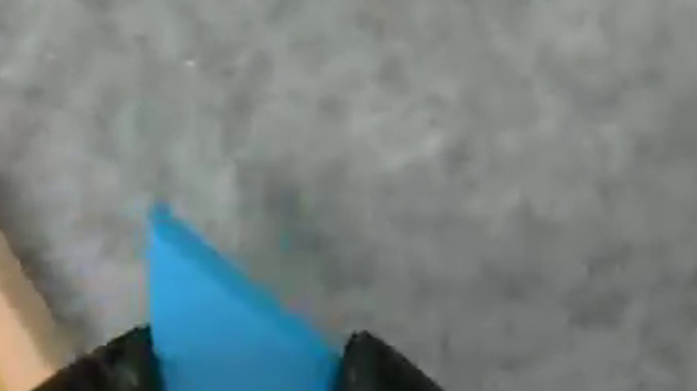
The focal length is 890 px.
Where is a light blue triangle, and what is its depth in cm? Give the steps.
Position in the image: (214, 340)
Edge pixels: (159, 359), (338, 345)
Size in the image = √((338 - 159)² + (359 - 345)²) = 180 px
Actual size ≈ 2.6 cm
Depth = focal length × actual size / size in the image = 890 × 2.6 / 180 = 12.9 cm
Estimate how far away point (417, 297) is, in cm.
13.4
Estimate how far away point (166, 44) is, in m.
0.117
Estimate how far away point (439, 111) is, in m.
0.120
